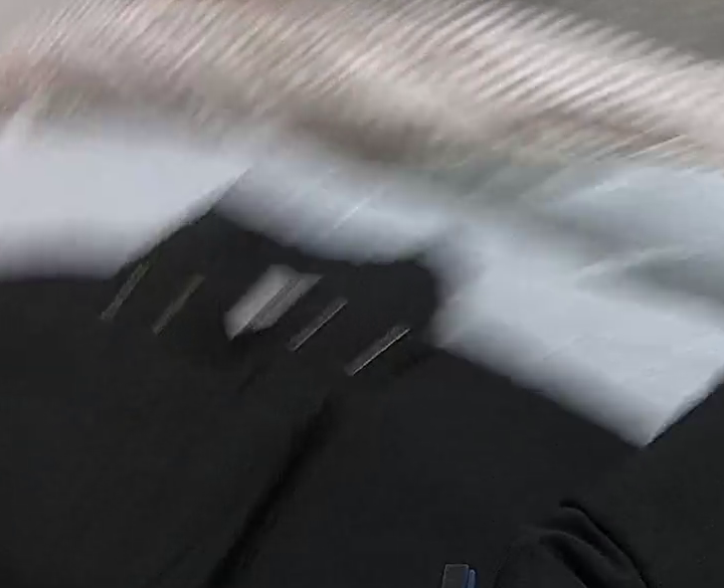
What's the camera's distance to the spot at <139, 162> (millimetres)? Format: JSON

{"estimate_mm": 752}

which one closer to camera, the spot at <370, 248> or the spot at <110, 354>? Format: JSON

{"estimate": "spot at <110, 354>"}

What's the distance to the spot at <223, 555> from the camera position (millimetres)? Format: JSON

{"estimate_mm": 271}

